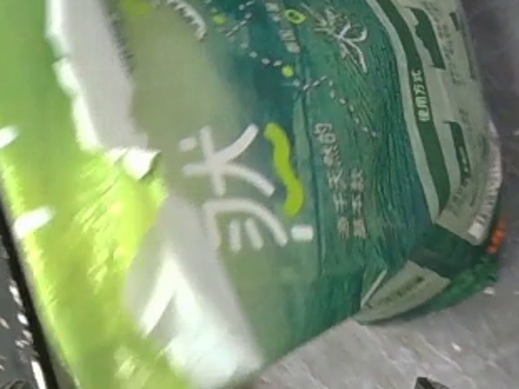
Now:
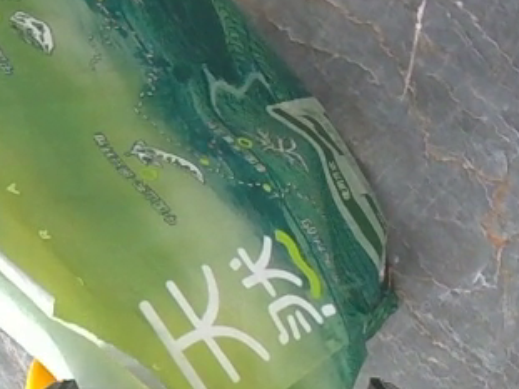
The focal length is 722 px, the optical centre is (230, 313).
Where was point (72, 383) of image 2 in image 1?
moved
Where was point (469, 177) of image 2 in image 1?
out of view
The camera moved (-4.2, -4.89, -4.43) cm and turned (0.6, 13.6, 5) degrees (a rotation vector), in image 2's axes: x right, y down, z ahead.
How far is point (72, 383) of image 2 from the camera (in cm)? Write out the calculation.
Same point in image 1: it moved, so can't triangulate
Estimated depth ≈ 14.4 cm
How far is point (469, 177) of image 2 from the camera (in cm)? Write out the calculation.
Same point in image 1: out of view, so can't triangulate
Estimated depth ≈ 33.5 cm
